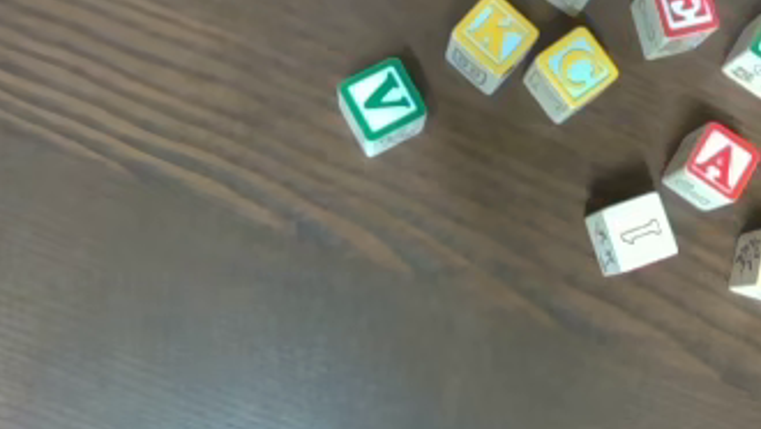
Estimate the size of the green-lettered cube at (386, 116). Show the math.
Real size: about 3.4 cm
Edge pixels: (364, 72), (399, 142)
Apparent size = sqrt((399 - 364)^2 + (142 - 72)^2) = 78 px
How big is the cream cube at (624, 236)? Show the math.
Real size: about 3.5 cm
Edge pixels: (596, 247), (667, 221)
Apparent size = sqrt((667 - 596)^2 + (247 - 221)^2) = 76 px
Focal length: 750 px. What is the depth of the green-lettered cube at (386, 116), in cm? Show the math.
Distance = focal length * real size / apparent size = 750 * 3.4 / 78 = 32.7 cm
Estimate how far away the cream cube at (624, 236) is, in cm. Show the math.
Distance = focal length * real size / apparent size = 750 * 3.5 / 76 = 34.5 cm
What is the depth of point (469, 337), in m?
0.356
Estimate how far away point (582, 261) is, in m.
0.369
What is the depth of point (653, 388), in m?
0.367
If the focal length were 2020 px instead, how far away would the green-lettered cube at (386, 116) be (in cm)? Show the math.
Distance = focal length * real size / apparent size = 2020 * 3.4 / 78 = 88.1 cm
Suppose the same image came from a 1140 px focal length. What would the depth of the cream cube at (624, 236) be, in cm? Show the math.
Distance = focal length * real size / apparent size = 1140 * 3.5 / 76 = 52.5 cm
